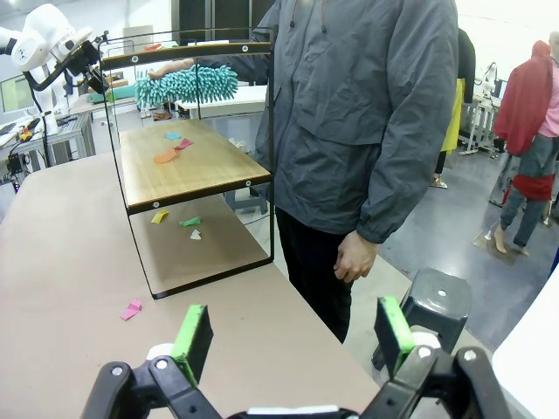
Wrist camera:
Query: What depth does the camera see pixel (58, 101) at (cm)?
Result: 249 centimeters.
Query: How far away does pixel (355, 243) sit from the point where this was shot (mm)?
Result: 591 millimeters.
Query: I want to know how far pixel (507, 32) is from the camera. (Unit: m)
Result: 3.51 meters.
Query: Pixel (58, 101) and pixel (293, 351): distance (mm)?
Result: 3387 millimeters.
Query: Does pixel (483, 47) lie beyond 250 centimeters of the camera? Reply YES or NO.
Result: YES.
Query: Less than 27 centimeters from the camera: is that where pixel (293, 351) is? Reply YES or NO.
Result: NO.
